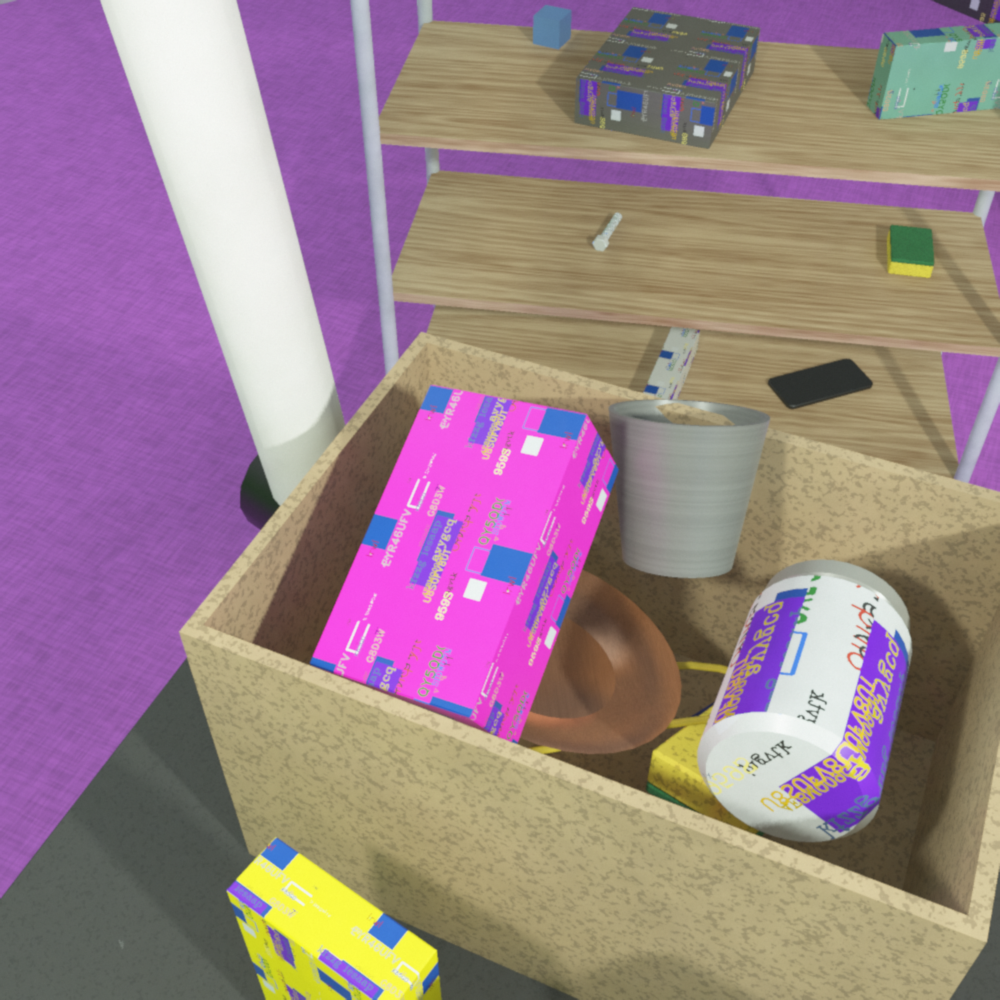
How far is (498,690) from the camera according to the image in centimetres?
55.8

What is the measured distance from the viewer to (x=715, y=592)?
2.545 ft

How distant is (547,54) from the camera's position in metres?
1.552

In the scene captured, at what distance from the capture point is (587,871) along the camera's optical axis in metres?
0.564

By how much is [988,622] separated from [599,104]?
0.896 m

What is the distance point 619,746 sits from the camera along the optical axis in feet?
2.049

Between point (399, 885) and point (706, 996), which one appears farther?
point (399, 885)

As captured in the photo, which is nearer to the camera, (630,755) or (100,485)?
(630,755)

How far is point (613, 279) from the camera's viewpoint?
158.9cm

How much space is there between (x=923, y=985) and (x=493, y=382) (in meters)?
0.405

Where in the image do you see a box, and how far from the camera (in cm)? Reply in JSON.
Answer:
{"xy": [471, 559], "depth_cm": 57.2}

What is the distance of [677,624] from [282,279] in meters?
0.362

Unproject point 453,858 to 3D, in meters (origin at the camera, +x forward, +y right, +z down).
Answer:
(0.616, -0.024, 0.186)

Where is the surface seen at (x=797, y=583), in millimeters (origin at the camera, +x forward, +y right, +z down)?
(618, 155, 43)

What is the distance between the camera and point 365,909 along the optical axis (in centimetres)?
52.6

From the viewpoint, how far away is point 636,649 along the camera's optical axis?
2.310 feet

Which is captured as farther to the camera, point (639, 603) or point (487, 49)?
point (487, 49)

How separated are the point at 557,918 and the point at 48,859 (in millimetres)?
330
